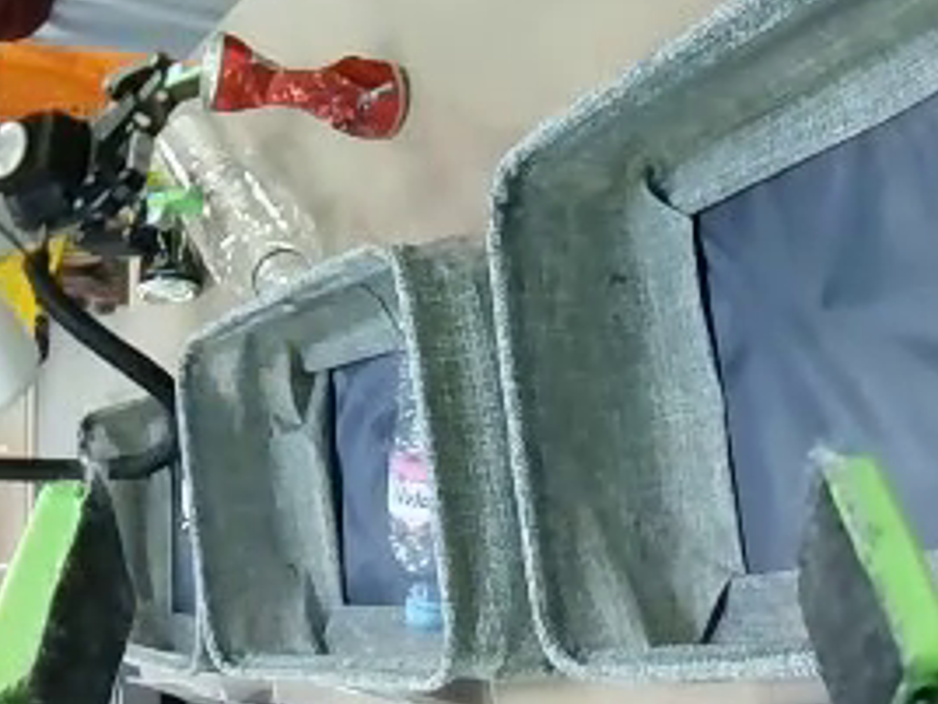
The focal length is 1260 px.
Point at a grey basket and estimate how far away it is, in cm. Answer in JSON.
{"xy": [260, 457], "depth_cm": 84.6}
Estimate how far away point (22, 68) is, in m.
2.517
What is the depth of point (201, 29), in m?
2.511
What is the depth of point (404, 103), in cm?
82.0
